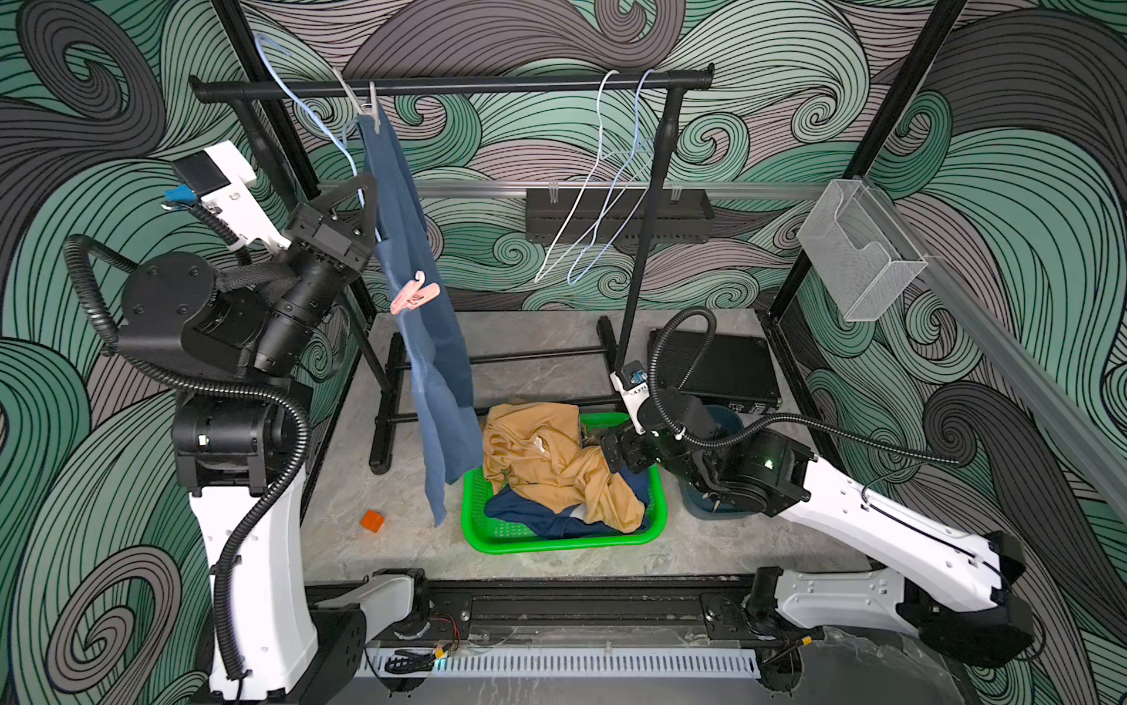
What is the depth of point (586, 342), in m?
1.176
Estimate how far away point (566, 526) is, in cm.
80.9
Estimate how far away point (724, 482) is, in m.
0.453
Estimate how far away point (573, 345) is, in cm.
116.8
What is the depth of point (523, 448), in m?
0.828
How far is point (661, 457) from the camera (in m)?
0.541
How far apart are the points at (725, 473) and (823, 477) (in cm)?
9.4
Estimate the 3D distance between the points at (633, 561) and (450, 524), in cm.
36.6
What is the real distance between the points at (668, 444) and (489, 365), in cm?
70.8
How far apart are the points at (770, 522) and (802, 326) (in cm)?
56.1
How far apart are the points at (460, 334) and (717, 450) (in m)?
0.556
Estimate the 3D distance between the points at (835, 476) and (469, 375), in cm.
67.4
